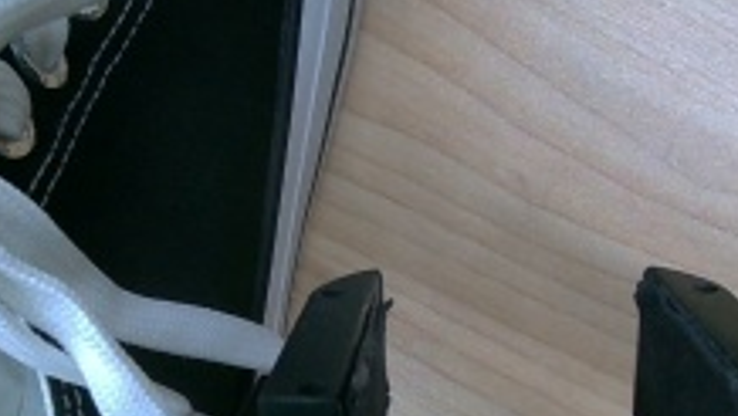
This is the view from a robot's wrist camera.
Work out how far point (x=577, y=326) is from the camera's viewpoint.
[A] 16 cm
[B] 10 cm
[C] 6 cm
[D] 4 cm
[A] 16 cm
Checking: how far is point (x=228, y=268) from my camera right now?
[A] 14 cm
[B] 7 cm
[A] 14 cm
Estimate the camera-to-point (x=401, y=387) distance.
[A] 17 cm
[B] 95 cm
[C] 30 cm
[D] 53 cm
[A] 17 cm
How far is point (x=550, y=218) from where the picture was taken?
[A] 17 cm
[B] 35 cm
[A] 17 cm
